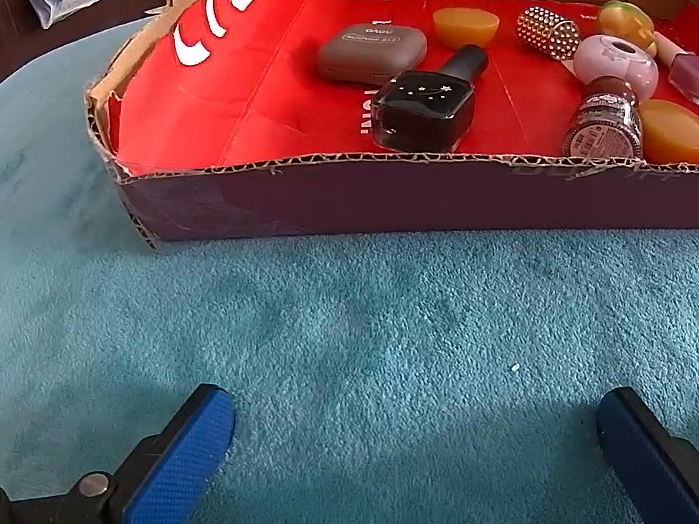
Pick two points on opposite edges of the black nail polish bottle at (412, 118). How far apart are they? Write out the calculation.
True size ≈ 4.3 cm
Edges: (373, 136), (475, 90)
Apparent size = √((475 - 373)² + (136 - 90)²) = 112 px
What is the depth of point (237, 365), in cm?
11.5
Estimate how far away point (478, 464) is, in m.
0.099
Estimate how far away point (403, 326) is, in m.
0.123
